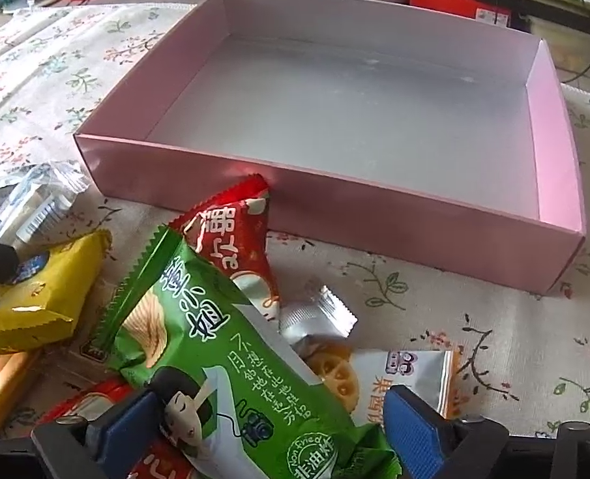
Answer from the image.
distance camera the pink box at (558, 154)
(Use "NOT_FOUND" if it's out of view.)
Answer:
Roughly 23.6 cm
Point to the green chip bag, then give the depth in centimeters. (Use "NOT_FOUND" if it's out of view.)
Answer:
(232, 382), 13.7 cm
Where along the depth axis is the red snack bag at (232, 232), counting from the camera? (Use "NOT_FOUND" if it's out of view.)
Answer:
Roughly 19.8 cm
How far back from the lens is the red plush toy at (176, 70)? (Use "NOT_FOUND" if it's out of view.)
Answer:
NOT_FOUND
